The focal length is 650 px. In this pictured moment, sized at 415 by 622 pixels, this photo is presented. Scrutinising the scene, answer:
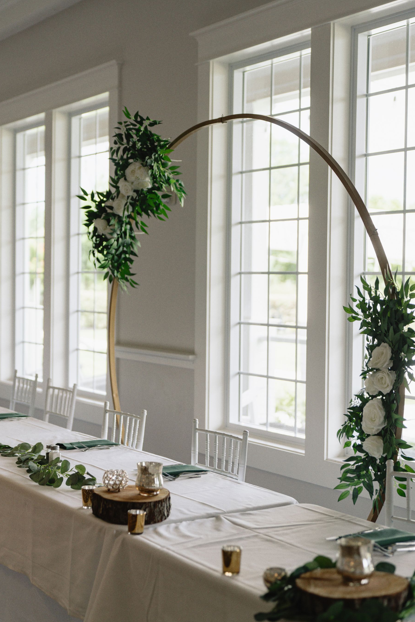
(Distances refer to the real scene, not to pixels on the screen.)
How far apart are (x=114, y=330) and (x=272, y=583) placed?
3968 millimetres

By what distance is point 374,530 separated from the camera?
7.56 ft

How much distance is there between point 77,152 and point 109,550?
192 inches

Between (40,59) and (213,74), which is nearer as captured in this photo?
(213,74)

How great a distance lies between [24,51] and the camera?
264 inches

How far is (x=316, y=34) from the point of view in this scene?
156 inches

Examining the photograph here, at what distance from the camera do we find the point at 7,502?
2884 mm

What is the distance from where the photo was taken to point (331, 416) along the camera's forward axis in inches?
158

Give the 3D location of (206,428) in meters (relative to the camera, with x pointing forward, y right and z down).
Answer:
(4.55, -0.01, 0.82)

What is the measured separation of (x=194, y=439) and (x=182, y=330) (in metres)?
1.52

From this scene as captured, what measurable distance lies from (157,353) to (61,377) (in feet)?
6.04

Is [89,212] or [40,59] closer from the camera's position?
[89,212]

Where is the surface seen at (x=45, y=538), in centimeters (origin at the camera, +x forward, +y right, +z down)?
(264, -65, 92)

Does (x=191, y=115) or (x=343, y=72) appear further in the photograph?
(x=191, y=115)

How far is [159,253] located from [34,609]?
2991 mm

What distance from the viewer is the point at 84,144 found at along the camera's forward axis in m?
6.33

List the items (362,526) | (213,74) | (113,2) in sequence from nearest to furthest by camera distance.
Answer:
(362,526) → (213,74) → (113,2)

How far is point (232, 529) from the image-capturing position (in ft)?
7.66

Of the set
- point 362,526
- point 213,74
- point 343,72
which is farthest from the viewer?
point 213,74

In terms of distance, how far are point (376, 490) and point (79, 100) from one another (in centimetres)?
437

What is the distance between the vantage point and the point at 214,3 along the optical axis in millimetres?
4644

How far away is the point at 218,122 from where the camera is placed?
13.1 feet

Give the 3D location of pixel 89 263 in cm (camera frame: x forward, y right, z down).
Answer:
(631, -114, -46)
